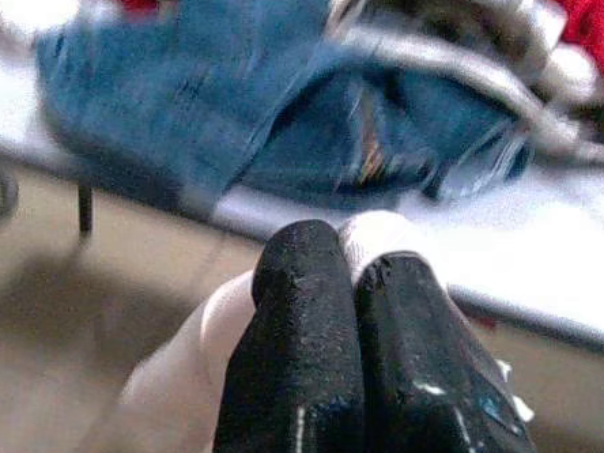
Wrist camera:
> If I'm looking through this camera, how far away is point 426,12?
13.3 inches
> For this image, determine the depth of point 195,208.
10.9 inches
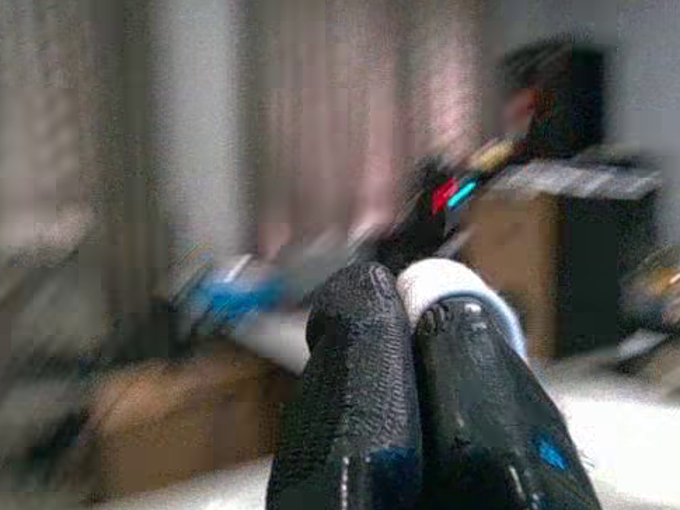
> If I'm looking through this camera, how far away is point 419,362?
2.9 inches
> For this image, determine the depth of point 431,341.
3.0 inches
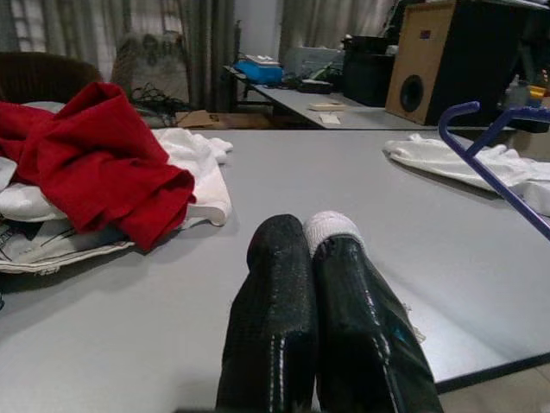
> If I'm looking through this camera, how far away is point 315,248?
3.1 inches
> For this image, determine the depth of point 145,162.
15.6 inches
